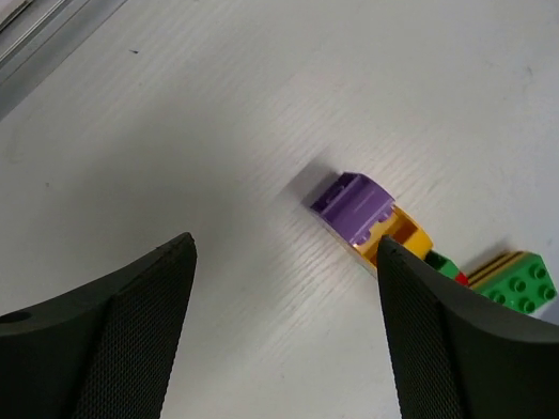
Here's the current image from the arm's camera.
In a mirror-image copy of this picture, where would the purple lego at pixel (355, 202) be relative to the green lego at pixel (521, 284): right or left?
right
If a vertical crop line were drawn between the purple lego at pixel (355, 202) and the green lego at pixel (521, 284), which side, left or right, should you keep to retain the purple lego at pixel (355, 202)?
left
